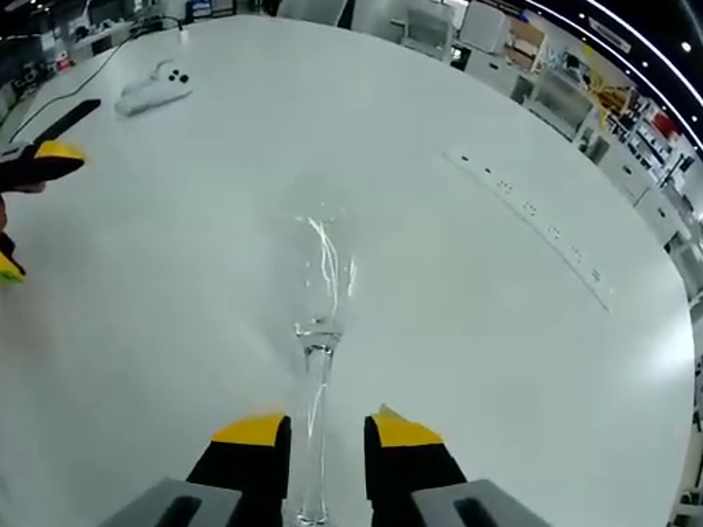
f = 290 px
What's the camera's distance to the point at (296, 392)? Approximately 15.9 centimeters
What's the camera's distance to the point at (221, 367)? Approximately 15.8 centimeters
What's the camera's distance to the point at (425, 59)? Approximately 74.7 centimeters
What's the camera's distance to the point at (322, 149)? Approximately 30.5 centimeters
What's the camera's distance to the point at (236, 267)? Approximately 20.0 centimeters
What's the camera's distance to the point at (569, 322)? Approximately 23.2 centimeters
